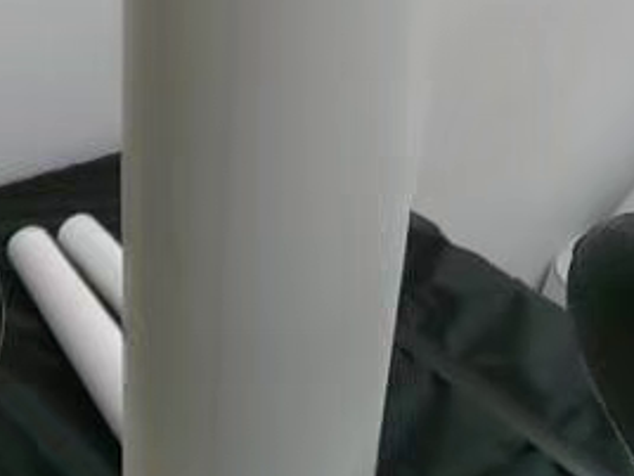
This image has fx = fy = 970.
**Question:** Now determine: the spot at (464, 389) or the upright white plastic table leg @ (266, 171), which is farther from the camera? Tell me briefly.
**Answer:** That's the spot at (464, 389).

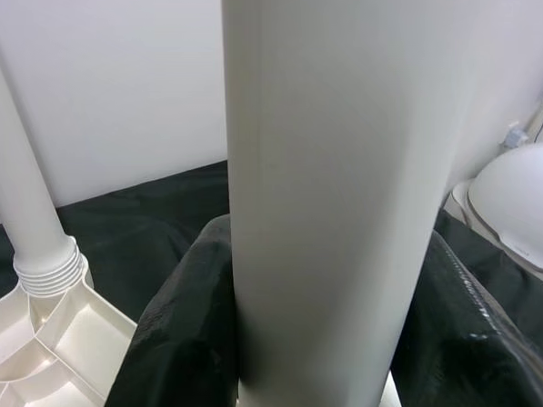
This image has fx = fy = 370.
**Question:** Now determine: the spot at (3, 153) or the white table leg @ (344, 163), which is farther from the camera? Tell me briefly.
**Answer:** That's the spot at (3, 153).

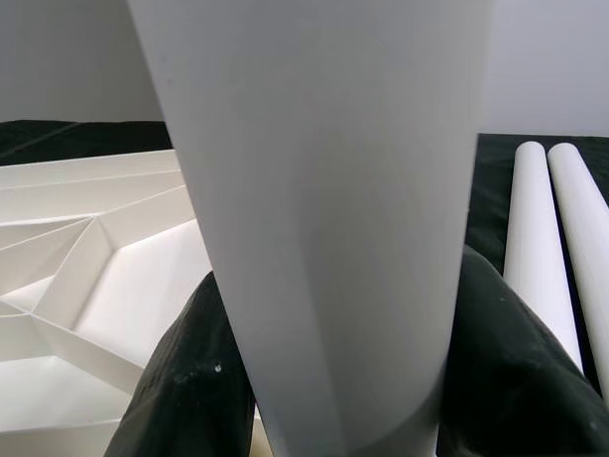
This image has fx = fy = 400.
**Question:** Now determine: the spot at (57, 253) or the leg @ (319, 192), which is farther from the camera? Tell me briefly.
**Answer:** That's the spot at (57, 253).

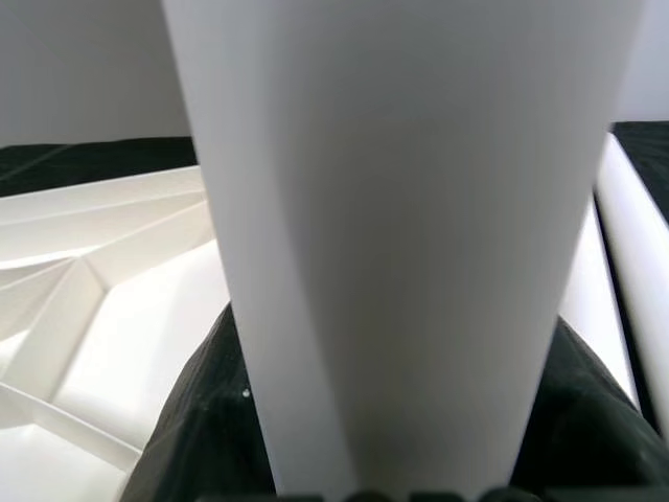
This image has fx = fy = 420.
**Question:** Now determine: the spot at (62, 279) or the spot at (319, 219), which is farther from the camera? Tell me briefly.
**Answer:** That's the spot at (62, 279).

